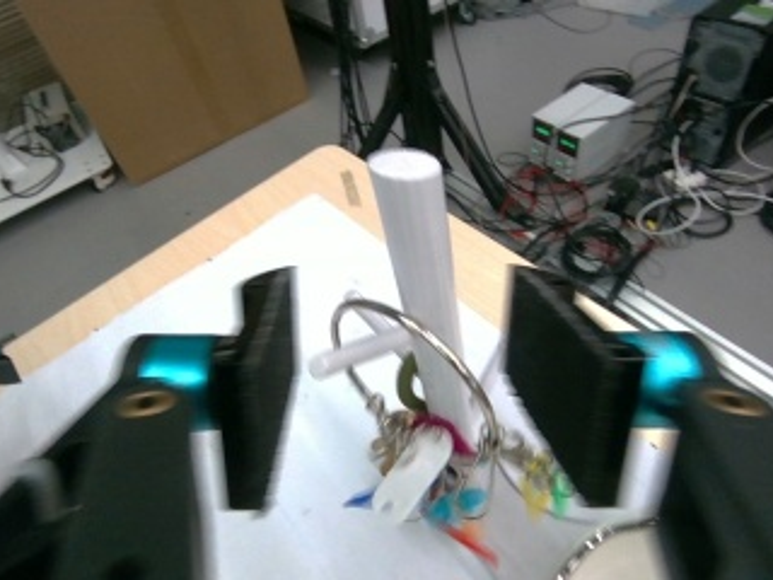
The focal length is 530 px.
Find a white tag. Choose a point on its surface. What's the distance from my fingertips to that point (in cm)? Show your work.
Where the fingertips would meet: at (389, 319), depth ≈ 11.2 cm
White tag: at (421, 465), depth ≈ 23.0 cm
Ahead = object depth − fingertip depth = 23.0 − 11.2 = 11.8 cm
Right of the fingertips ≈ 2.3 cm
Down from the fingertips ≈ 7.1 cm
Distance = √(ahead² + right² + down²) = √(11.8² + 2.3² + 7.1²) = 14.0 cm
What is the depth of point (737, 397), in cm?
6.7
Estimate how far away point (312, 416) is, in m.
0.397
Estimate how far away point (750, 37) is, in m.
1.109
